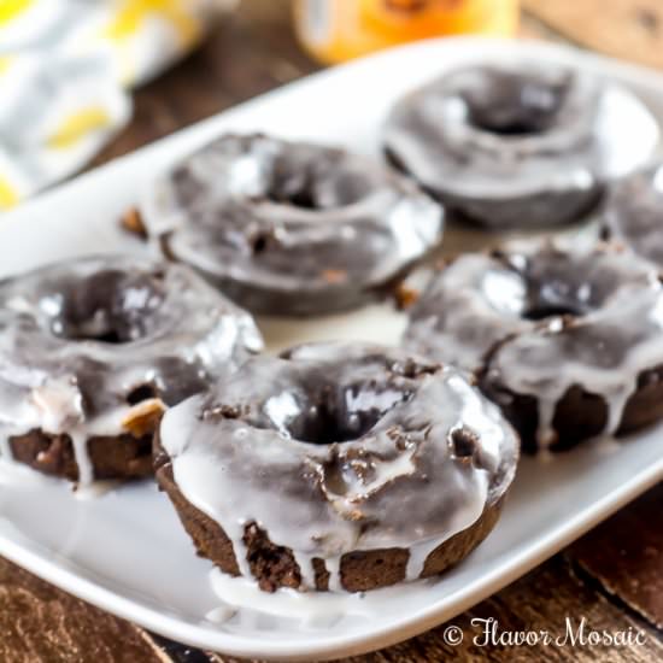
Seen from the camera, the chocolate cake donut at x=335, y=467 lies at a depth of 0.429 m.
